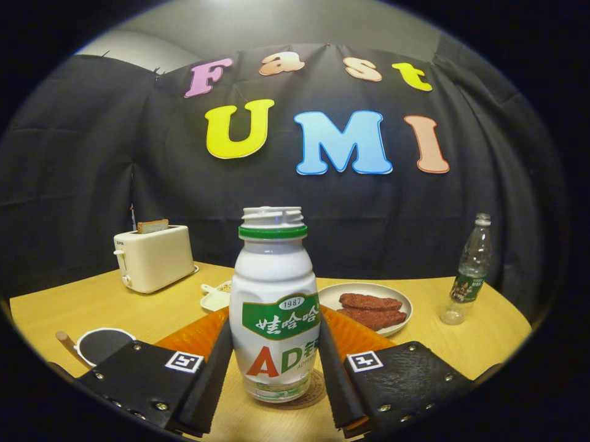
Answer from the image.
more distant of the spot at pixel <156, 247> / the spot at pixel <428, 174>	the spot at pixel <428, 174>
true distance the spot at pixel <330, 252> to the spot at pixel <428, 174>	47.3cm
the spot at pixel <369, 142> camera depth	60.1cm
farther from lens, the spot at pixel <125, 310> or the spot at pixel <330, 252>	the spot at pixel <330, 252>
